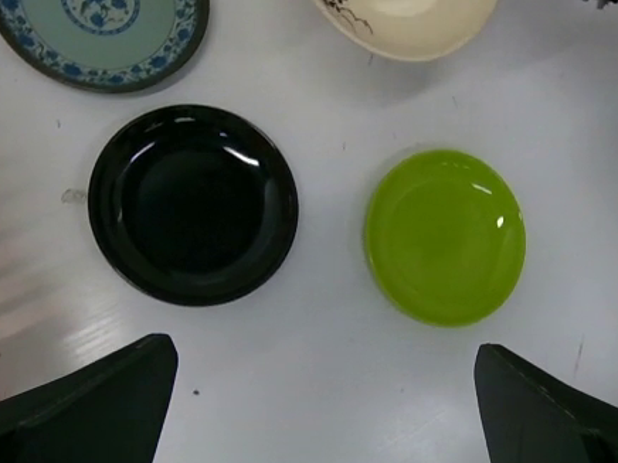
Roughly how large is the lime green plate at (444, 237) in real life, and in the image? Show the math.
Actual size ≈ 15.1 cm
Edge pixels: (444, 149), (444, 326)
Size in the image = 326 - 149 = 177 px
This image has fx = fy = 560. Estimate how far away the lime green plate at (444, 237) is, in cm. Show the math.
Depth = focal length * actual size / size in the image = 560 * 15.1 / 177 = 47.8 cm
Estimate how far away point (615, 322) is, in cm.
54.5
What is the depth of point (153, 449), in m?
0.138
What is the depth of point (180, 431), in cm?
41.6
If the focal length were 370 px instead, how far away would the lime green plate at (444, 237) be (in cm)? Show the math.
Depth = focal length * actual size / size in the image = 370 * 15.1 / 177 = 31.6 cm
